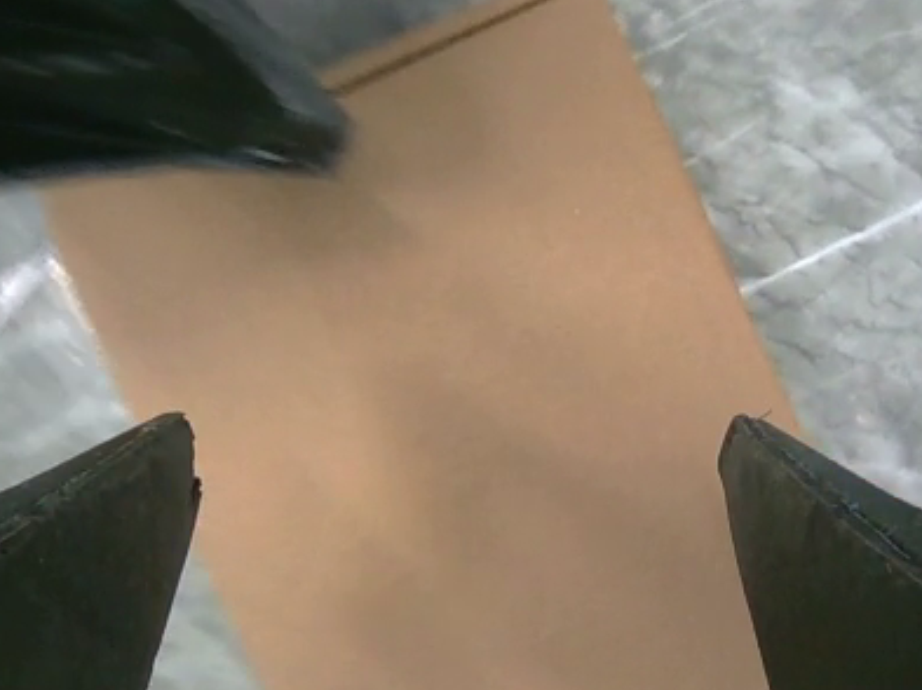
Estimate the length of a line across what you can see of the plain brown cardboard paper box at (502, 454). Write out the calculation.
Real size ≈ 13.8 cm
Edges: (217, 583), (756, 341)
Size in pixels = sqrt((756 - 217)^2 + (583 - 341)^2) = 591 px
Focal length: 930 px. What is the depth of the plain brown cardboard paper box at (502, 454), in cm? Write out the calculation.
Distance from the camera = focal length * real size / size in pixels = 930 * 13.8 / 591 = 21.7 cm
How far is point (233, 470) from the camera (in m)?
0.214
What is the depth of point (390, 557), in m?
0.214
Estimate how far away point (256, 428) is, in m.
0.214
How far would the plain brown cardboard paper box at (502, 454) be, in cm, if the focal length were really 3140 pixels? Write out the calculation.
Distance from the camera = focal length * real size / size in pixels = 3140 * 13.8 / 591 = 73.3 cm
